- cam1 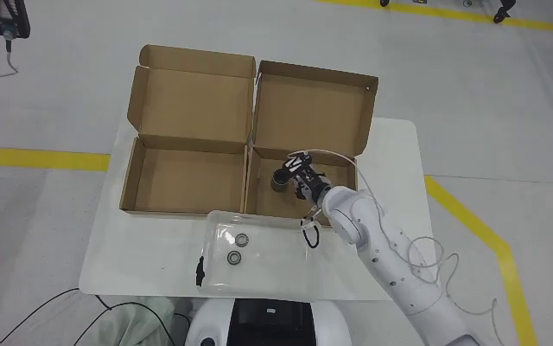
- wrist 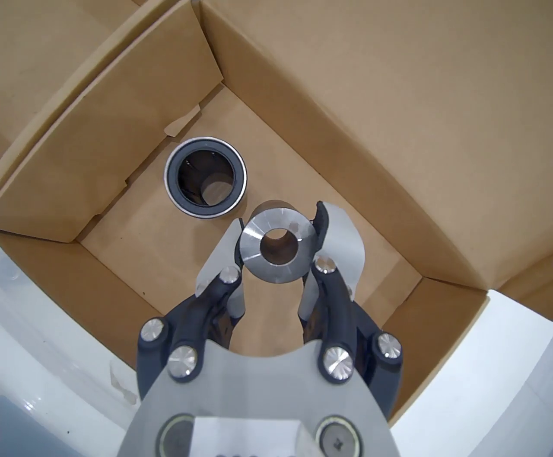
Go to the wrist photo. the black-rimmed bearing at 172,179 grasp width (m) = 0.050
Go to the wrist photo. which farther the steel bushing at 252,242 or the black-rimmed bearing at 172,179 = black-rimmed bearing
